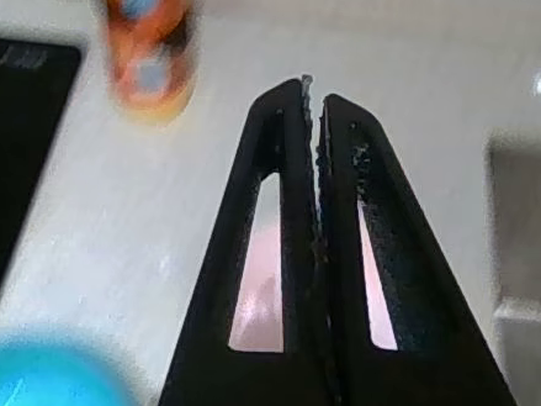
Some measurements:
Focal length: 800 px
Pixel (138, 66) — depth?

499 millimetres

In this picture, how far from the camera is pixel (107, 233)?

488 millimetres

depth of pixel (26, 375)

424 millimetres

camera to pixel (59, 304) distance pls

457 millimetres

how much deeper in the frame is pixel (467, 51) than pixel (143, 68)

95 millimetres

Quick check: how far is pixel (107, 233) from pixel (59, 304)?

54 millimetres

